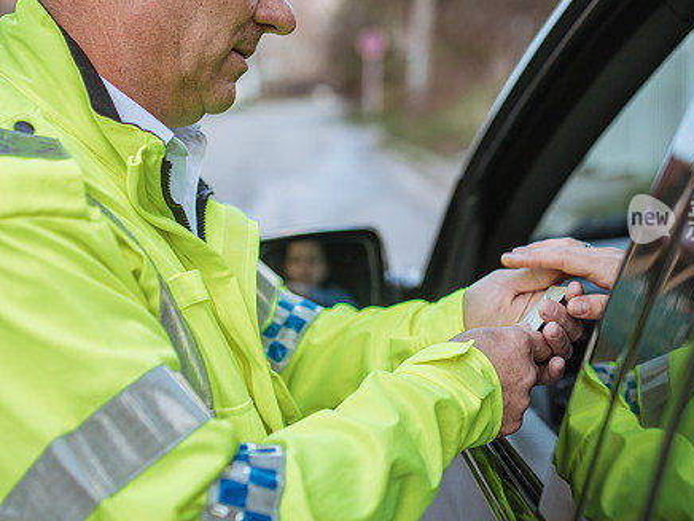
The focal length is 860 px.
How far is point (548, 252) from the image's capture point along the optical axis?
169 centimetres

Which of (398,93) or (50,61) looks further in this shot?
(398,93)

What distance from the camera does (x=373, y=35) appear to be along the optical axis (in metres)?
30.7

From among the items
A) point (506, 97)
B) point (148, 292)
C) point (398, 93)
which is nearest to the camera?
point (148, 292)

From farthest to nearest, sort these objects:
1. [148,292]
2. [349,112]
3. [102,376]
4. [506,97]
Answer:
[349,112] > [506,97] > [148,292] > [102,376]

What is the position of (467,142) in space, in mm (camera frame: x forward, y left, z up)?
(21627, -3031, 2982)

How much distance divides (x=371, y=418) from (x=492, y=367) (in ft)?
0.91

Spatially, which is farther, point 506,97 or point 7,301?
point 506,97

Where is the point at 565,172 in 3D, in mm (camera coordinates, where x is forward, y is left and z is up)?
(2057, -524, 211)

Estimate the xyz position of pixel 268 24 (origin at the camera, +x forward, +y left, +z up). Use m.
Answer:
(1.59, 0.15, 0.44)

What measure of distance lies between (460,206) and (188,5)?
3.23ft

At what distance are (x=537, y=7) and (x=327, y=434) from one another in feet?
82.6

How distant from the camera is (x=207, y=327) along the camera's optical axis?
1.31m

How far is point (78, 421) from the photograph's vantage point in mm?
957

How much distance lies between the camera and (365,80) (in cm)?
4364

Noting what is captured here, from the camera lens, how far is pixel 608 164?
1294cm

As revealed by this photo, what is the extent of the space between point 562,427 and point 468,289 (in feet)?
1.81

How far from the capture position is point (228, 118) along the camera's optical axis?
36697 mm

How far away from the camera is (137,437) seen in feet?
3.20

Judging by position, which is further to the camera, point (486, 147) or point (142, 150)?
point (486, 147)

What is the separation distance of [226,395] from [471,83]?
26.6 meters

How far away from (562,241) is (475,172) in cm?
48

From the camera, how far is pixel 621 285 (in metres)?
1.17
